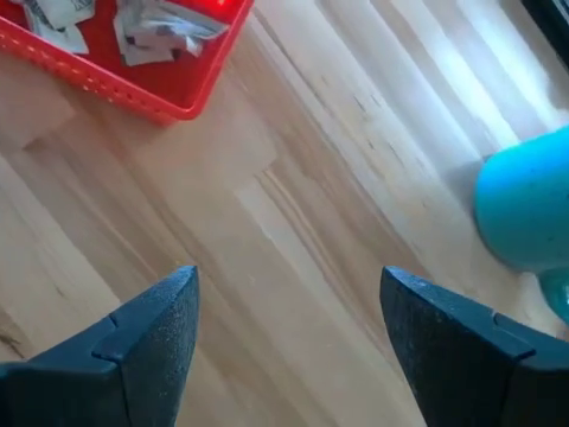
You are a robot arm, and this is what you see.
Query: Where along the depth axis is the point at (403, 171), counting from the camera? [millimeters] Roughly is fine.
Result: 279 mm
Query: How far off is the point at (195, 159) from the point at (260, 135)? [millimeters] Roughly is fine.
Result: 45 mm
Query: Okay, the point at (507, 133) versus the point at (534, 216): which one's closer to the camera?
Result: the point at (534, 216)
